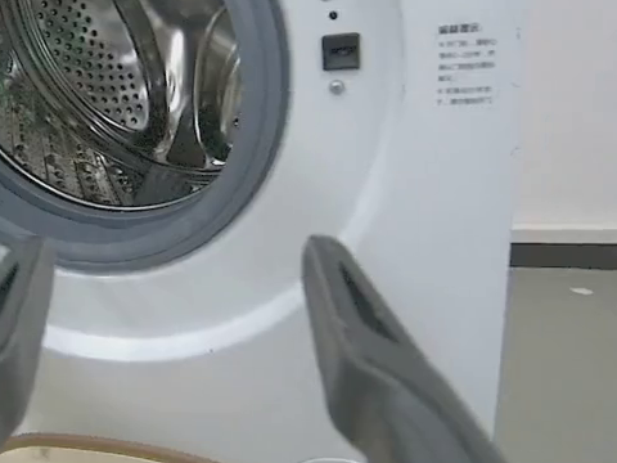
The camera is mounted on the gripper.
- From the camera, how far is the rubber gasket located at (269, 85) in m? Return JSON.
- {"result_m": 0.413}
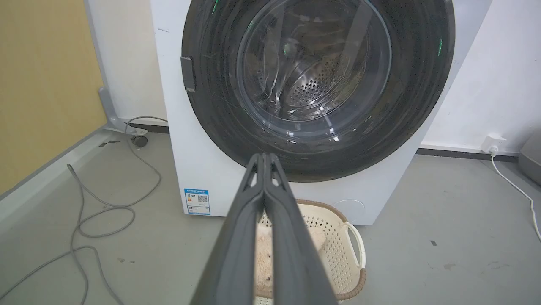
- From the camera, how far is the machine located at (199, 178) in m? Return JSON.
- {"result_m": 0.572}
